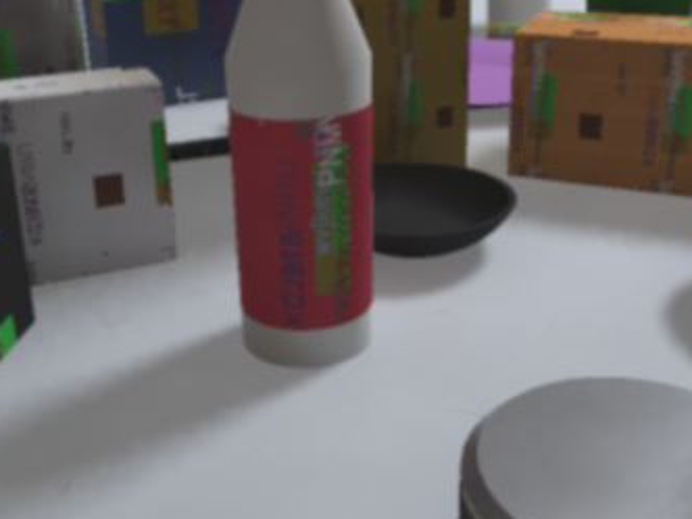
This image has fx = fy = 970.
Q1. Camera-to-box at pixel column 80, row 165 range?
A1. 39.6 cm

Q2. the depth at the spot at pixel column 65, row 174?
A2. 39.5 cm

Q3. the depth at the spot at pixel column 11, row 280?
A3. 35.6 cm

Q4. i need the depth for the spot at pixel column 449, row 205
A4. 46.6 cm

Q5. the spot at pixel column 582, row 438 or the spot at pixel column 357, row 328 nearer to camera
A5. The spot at pixel column 582, row 438

